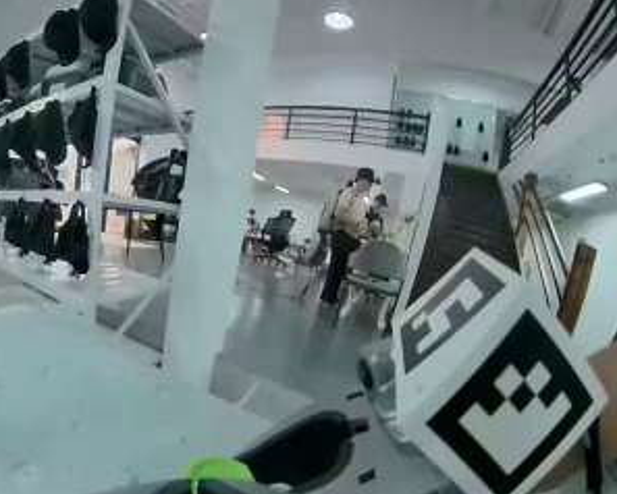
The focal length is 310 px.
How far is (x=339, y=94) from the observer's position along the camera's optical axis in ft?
21.765

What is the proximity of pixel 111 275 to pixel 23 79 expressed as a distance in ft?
3.754

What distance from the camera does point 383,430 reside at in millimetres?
140

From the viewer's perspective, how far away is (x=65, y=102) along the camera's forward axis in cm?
100.2

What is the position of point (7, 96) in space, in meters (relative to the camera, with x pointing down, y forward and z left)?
(-0.985, 1.203, 1.529)

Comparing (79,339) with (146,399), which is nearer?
(146,399)

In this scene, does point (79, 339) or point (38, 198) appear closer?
point (79, 339)

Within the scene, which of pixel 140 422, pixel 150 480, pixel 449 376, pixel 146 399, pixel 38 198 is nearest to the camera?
pixel 449 376

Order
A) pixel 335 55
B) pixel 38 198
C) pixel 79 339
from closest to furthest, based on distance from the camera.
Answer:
pixel 79 339 < pixel 38 198 < pixel 335 55

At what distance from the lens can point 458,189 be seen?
5.139m

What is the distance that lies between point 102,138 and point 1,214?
1.046m

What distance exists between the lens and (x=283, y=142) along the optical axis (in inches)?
280.68

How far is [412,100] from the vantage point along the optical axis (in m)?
6.506

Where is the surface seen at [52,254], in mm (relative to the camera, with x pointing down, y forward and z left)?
(-24, 978, 990)

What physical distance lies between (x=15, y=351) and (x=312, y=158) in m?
6.937

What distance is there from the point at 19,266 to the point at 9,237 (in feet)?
0.648

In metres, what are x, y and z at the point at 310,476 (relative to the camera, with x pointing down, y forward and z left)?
(0.146, 0.174, -0.011)

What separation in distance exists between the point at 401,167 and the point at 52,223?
632.0 centimetres

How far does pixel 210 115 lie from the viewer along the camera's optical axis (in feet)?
4.363

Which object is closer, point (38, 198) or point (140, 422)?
point (140, 422)

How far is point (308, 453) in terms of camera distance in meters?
0.175

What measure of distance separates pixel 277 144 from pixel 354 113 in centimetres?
173.6

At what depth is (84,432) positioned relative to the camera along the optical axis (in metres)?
0.211
